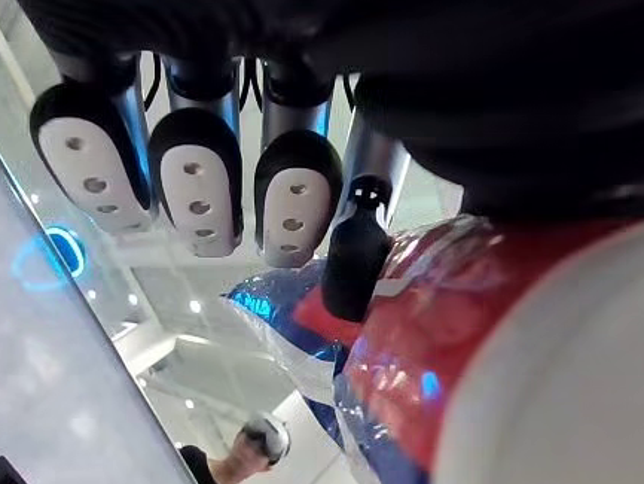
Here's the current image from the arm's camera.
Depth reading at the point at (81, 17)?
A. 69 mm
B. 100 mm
A
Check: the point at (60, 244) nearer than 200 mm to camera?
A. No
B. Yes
A
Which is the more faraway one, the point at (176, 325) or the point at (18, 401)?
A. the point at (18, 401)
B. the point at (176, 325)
B
